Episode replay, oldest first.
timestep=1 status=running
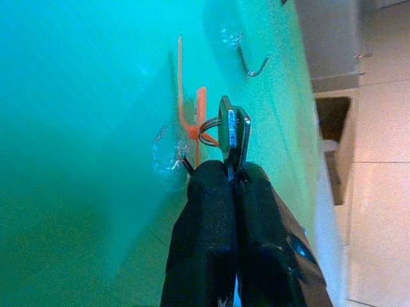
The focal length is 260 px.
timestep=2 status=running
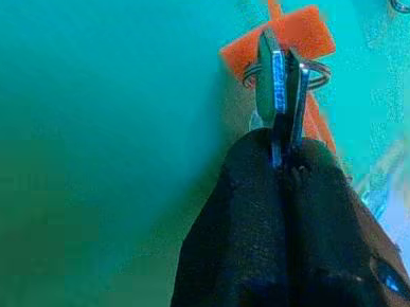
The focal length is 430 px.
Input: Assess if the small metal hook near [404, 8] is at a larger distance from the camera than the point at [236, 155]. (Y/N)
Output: Y
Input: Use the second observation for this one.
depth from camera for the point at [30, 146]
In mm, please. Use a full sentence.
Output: From the look of it, the point at [30, 146] is 72 millimetres from the camera.
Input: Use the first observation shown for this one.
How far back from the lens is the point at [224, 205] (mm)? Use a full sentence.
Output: Measured from the camera, the point at [224, 205] is 69 millimetres away.
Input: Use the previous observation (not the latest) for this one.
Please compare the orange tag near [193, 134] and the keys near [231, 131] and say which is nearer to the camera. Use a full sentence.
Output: From the camera's viewpoint, the closer of the orange tag near [193, 134] and the keys near [231, 131] is the keys.
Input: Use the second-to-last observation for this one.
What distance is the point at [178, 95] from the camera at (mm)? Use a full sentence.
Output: Relative to the camera, the point at [178, 95] sits at a depth of 116 millimetres.
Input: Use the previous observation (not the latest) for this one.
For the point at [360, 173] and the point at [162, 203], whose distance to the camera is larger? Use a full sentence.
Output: Of the point at [360, 173] and the point at [162, 203], the one farther from the camera is the point at [360, 173].
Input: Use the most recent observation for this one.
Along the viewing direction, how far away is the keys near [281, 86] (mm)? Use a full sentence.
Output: The keys near [281, 86] sit 87 millimetres from the camera.
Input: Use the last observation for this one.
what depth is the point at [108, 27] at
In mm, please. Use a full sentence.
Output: The point at [108, 27] lies at roughly 76 millimetres from the camera.
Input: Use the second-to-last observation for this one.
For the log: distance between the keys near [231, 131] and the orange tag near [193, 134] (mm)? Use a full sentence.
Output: The vector from the keys near [231, 131] to the orange tag near [193, 134] has a length of 36 millimetres.
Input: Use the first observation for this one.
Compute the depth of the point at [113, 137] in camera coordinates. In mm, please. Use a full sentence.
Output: The range from the camera to the point at [113, 137] is 88 millimetres.
